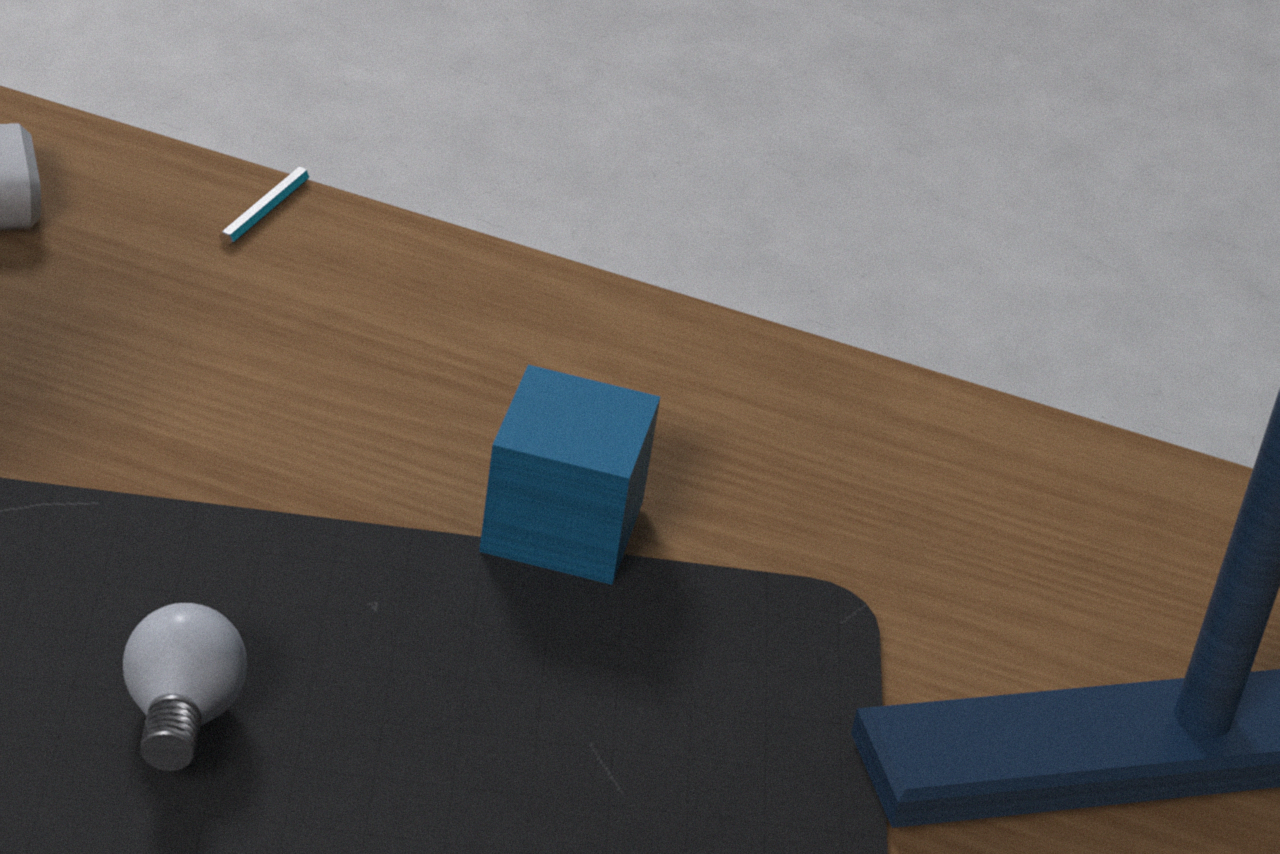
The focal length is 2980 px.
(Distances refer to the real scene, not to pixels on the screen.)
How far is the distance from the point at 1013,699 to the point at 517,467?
128mm

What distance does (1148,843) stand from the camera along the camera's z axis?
67.4 centimetres

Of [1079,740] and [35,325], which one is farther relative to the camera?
[35,325]

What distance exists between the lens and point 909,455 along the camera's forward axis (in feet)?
2.543

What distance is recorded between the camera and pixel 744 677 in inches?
27.48

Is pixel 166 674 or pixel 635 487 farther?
pixel 635 487

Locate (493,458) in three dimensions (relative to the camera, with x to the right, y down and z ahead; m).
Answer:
(-0.035, 0.007, 0.703)

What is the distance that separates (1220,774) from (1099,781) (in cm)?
3.1

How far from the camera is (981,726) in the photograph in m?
0.677

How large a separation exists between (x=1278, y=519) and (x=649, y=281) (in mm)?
1291

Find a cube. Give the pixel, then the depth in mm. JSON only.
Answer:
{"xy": [568, 474], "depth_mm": 701}

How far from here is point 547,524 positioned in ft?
2.333

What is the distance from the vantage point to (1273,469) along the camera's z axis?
63.7 centimetres

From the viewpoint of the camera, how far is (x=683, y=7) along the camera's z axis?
220.2 centimetres

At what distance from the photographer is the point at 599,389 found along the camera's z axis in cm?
72.2

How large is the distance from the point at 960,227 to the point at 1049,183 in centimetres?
9.6

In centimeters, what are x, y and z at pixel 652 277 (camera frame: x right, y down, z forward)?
(0.8, -9.7, 192.7)

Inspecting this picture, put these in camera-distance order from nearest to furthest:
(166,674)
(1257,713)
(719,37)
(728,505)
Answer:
(166,674) → (1257,713) → (728,505) → (719,37)
